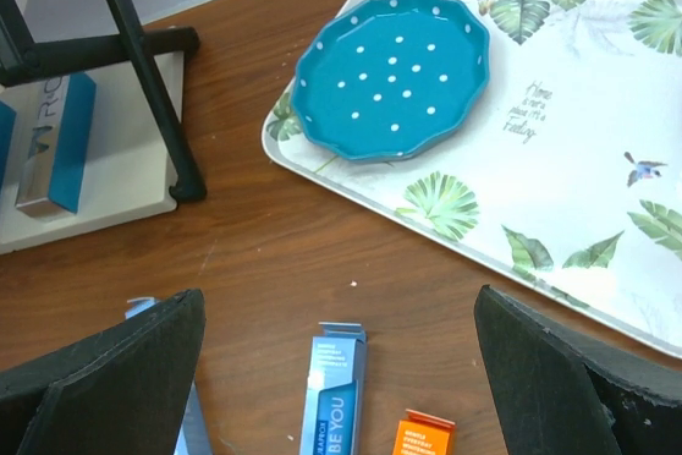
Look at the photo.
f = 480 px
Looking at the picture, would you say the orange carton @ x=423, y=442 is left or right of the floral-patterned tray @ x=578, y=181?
left

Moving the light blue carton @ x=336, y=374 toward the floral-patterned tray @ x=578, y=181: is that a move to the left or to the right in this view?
right

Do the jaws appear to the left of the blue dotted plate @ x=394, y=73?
yes

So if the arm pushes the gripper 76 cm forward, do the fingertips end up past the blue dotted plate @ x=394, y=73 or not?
yes

